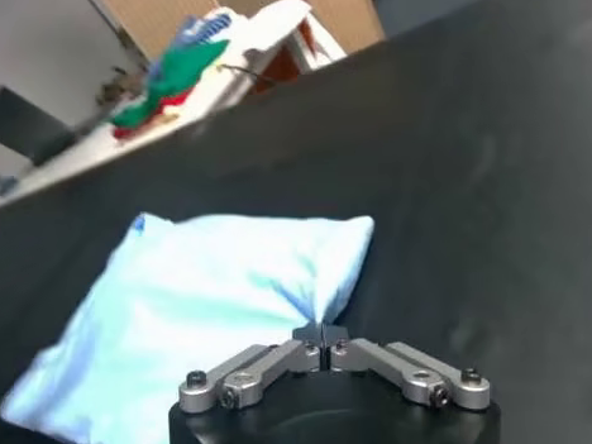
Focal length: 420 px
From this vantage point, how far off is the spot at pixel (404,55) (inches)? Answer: 17.3 inches
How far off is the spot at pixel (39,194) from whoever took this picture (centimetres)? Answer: 108.2 centimetres
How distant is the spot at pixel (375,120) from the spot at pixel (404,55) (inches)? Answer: 4.3 inches
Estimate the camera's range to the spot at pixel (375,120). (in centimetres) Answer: 38.0 centimetres
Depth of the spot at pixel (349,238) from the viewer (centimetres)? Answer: 25.8 centimetres
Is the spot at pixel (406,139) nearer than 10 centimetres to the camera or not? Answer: no
